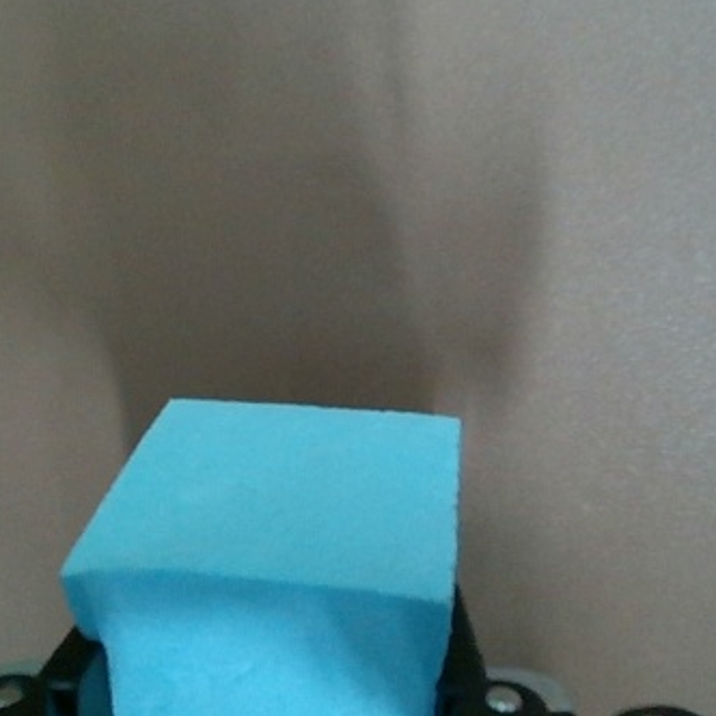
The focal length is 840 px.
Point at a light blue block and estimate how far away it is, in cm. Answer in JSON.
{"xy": [264, 568], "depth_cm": 11.8}
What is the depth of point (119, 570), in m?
0.119
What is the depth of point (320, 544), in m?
0.123
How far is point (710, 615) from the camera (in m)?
0.192
